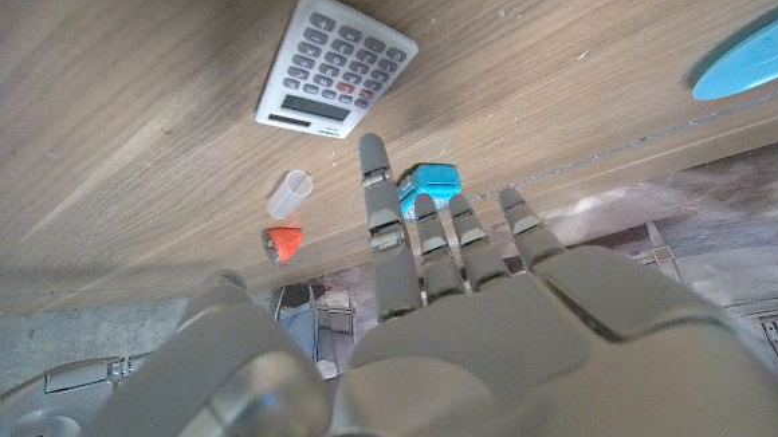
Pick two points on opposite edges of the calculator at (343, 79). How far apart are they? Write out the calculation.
Actual span ≈ 5.5 cm
Opposite edges: (278, 53), (381, 95)
Span in the image = √((381 − 278)² + (95 − 53)²) = 111 px
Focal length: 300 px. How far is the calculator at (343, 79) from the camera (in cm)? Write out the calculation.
Depth = focal length × actual span / span in the image = 300 × 5.5 / 111 = 14.9 cm
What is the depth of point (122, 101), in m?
0.148
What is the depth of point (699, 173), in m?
0.533
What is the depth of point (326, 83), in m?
0.156
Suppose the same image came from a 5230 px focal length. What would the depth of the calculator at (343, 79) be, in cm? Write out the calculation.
Depth = focal length × actual span / span in the image = 5230 × 5.5 / 111 = 259.1 cm
